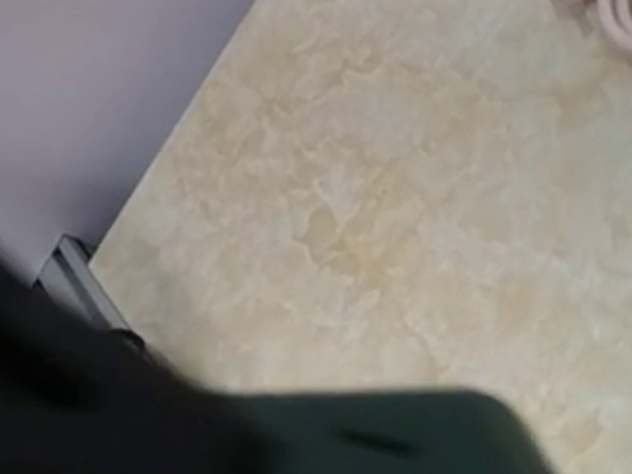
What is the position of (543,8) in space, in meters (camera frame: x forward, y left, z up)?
(0.488, -0.118, 0.117)

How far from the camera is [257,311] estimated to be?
554mm

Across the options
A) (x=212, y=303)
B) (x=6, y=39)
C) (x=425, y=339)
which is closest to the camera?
(x=425, y=339)

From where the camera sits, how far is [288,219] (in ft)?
1.853

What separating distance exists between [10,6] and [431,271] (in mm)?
343

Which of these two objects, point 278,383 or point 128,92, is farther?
point 128,92

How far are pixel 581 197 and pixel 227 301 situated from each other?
0.230m

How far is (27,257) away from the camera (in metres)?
0.727

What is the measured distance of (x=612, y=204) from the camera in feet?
1.390

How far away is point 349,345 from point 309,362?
27 mm

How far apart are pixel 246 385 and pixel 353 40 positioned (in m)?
0.214

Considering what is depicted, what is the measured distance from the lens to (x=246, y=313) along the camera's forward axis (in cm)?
56.1

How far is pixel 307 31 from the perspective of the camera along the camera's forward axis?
614 mm

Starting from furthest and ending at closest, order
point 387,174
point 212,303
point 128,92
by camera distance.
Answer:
point 128,92 > point 212,303 > point 387,174

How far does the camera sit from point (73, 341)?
0.317 ft

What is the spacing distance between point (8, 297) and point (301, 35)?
53.2 cm

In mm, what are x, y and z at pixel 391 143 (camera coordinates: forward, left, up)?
(530, -41, 51)

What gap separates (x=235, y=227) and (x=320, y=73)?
0.356ft

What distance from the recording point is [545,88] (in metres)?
0.470

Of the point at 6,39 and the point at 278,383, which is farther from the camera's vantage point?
the point at 6,39

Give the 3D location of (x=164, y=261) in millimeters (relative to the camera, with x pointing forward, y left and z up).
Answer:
(632, 99, -16)

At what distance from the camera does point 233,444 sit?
0.289 feet

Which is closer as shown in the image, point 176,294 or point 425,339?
point 425,339
